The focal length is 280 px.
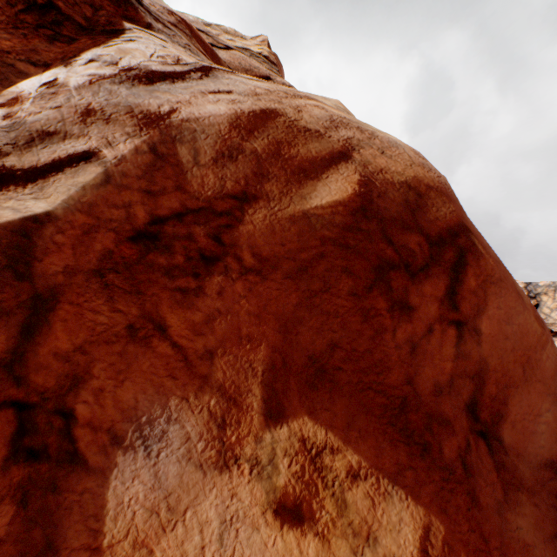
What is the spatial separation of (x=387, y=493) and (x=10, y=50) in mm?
8476

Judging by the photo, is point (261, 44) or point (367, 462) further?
point (261, 44)

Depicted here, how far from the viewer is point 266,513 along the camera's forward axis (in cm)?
257

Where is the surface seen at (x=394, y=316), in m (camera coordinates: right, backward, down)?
(1.53, -3.67, 0.50)

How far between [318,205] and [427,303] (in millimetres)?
2019

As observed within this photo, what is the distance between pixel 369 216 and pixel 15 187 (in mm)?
4293

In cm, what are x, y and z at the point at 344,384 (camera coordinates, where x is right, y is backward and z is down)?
(81, -344, 130)

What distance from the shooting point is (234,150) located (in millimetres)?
3934

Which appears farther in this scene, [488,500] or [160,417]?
[488,500]

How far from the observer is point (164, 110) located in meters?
4.05

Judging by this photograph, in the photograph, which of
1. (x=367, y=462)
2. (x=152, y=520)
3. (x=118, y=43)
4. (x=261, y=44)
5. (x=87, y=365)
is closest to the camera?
(x=152, y=520)

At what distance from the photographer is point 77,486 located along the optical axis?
2.35 metres

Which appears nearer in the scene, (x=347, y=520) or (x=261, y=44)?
(x=347, y=520)

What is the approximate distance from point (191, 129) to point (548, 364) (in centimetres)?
657

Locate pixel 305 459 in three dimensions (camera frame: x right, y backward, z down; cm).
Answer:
(28, -289, 188)

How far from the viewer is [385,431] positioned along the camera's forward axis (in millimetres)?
3320

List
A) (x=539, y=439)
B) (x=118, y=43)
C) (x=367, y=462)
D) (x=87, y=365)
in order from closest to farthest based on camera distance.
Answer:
(x=87, y=365)
(x=367, y=462)
(x=539, y=439)
(x=118, y=43)

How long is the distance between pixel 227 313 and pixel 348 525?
243cm

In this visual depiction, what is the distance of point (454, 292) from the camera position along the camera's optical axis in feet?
13.1

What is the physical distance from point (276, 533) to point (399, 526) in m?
1.30

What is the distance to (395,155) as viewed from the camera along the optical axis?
178 inches

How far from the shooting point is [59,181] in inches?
128

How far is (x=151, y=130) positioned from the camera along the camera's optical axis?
3.81 meters
